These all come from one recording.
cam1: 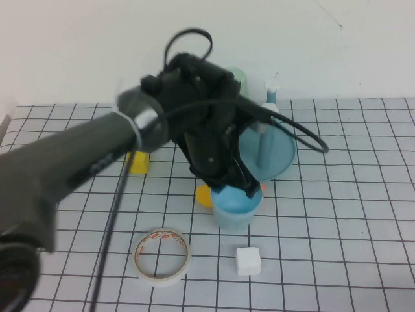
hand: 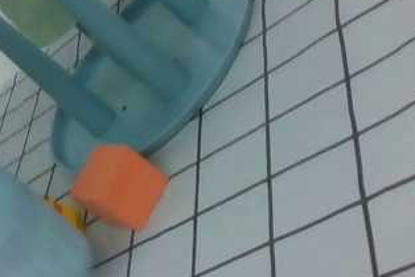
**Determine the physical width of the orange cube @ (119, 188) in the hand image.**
approx. 4.4 cm

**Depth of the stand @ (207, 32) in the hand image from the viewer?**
approx. 48.3 cm

